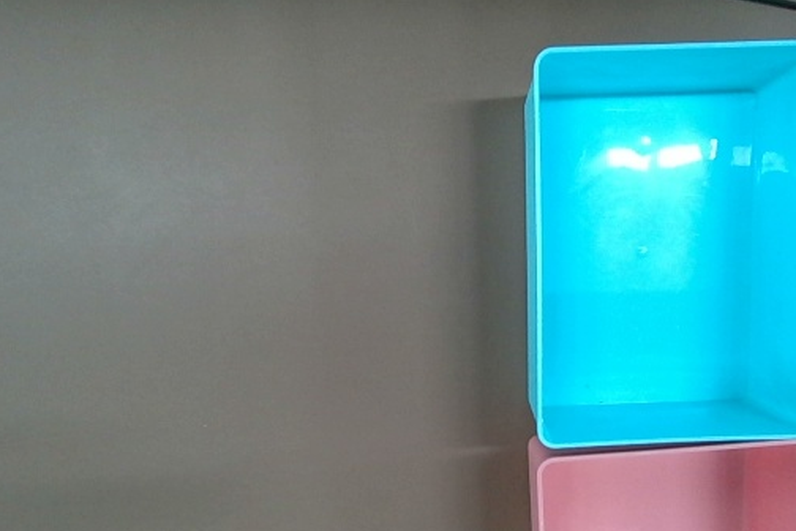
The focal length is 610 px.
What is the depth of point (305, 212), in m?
0.58
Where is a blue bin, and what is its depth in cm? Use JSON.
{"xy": [681, 160], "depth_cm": 57.9}
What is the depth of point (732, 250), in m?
0.59
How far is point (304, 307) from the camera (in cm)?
59.4
